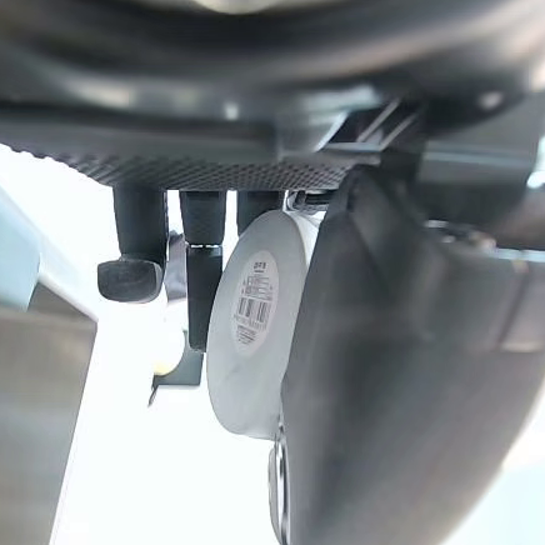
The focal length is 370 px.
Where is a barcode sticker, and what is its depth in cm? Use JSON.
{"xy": [255, 300], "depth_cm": 9.4}
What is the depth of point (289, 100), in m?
0.045
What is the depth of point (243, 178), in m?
0.081
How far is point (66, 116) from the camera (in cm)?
4.9
